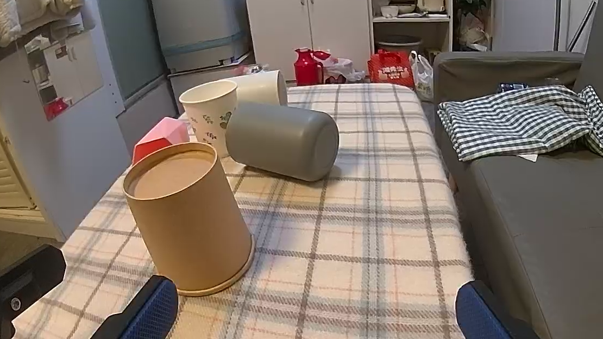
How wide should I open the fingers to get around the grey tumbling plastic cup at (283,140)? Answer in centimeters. 6.7 centimeters.
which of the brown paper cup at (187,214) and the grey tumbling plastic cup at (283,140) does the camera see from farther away The grey tumbling plastic cup.
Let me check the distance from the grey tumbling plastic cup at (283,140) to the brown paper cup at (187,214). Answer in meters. 0.135 meters.
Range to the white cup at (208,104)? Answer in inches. 14.1 inches.
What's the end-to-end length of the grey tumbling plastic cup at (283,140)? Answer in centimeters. 11.6 centimeters.
